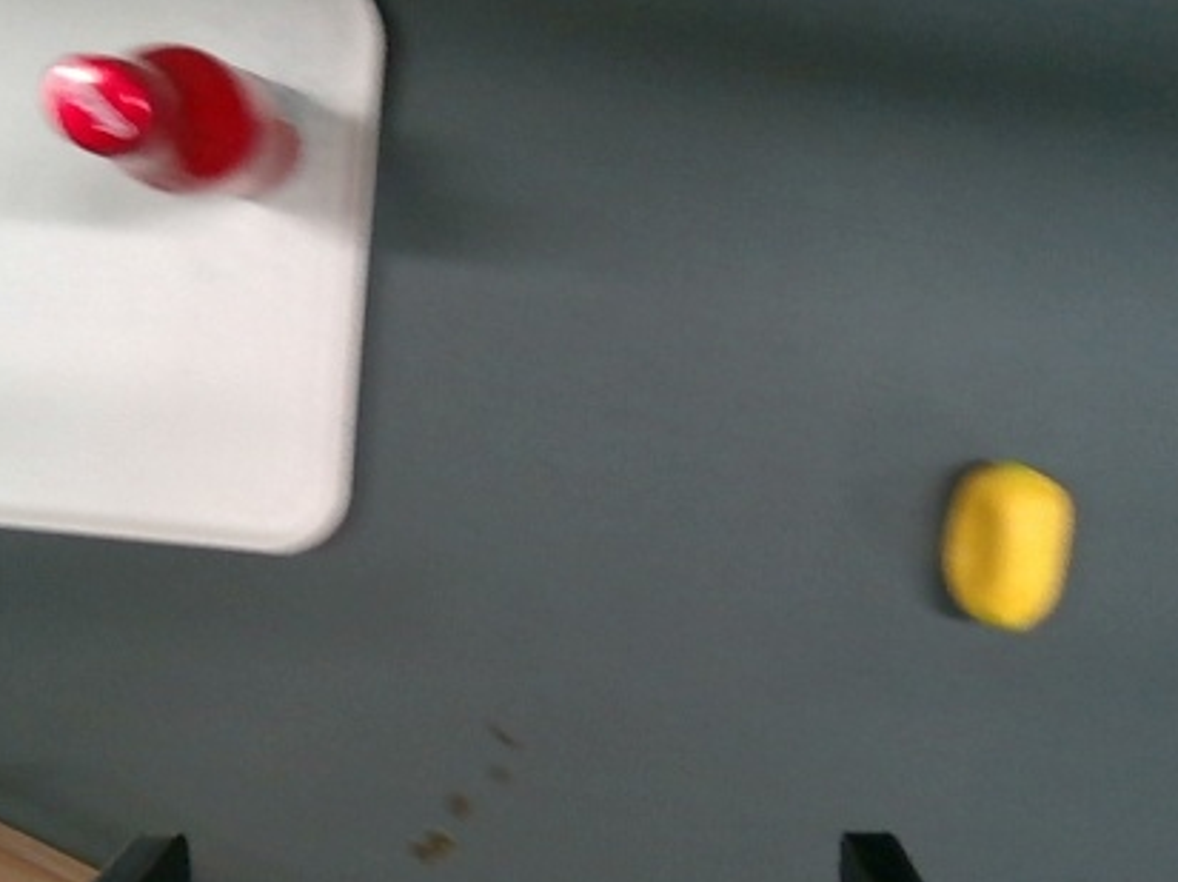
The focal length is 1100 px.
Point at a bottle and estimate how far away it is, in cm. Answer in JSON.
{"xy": [189, 121], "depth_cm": 34.8}
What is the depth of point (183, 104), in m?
0.34
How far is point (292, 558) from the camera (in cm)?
53.7
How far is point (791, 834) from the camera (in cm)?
59.4
